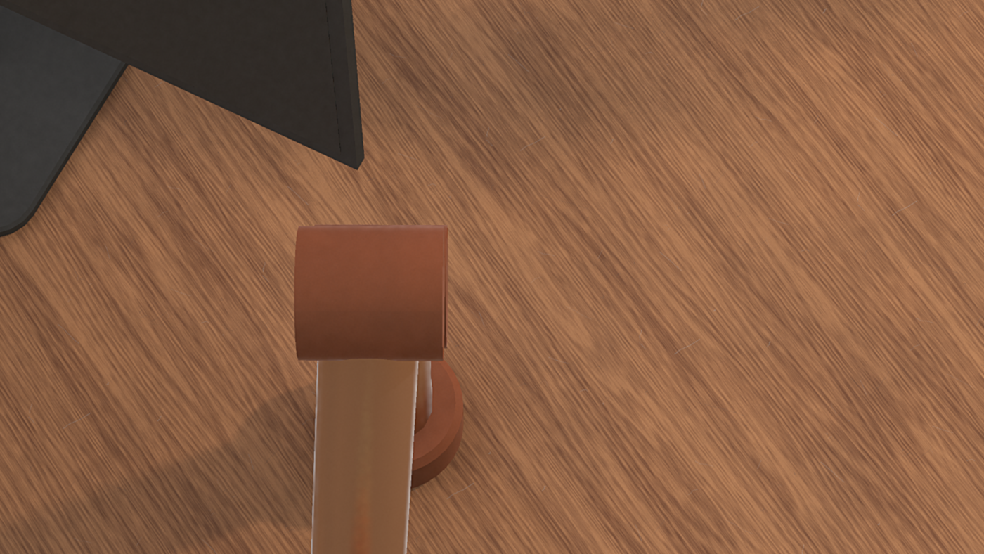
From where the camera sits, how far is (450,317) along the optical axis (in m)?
1.62

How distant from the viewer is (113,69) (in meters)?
1.67

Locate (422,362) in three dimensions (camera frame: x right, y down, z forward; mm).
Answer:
(-35, 43, 1473)

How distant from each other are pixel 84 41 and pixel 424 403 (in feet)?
0.86

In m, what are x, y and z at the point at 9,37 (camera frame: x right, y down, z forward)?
(-0.277, -0.137, 1.676)

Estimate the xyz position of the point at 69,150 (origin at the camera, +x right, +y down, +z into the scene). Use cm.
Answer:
(-23.8, -7.1, 164.9)

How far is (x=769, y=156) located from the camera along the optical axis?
1658mm

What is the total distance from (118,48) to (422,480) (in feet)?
0.92

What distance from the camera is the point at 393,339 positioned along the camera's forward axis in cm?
127.6

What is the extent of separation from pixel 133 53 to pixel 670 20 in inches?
13.38

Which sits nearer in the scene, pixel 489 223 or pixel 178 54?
pixel 178 54

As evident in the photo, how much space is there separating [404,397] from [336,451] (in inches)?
1.71

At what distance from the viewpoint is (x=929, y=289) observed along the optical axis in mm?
1625

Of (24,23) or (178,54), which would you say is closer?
(178,54)

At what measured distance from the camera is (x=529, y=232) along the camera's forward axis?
5.375 ft

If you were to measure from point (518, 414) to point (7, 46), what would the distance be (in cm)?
36.6

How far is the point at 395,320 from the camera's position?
1.27 meters

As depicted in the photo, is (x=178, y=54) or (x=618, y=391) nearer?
(x=178, y=54)

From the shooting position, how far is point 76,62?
5.477ft

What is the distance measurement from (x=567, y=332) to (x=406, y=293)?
1.165 feet

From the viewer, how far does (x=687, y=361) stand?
1607 millimetres
